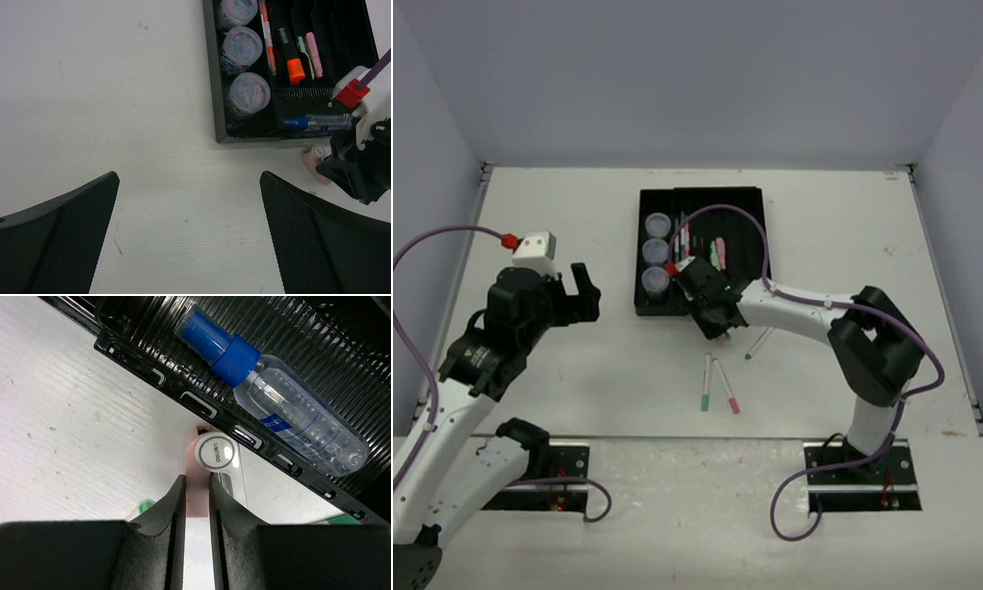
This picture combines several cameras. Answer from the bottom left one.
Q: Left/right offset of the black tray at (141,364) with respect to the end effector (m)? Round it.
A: Left 0.02 m.
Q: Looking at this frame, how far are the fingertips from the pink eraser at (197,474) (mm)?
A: Approx. 7 mm.
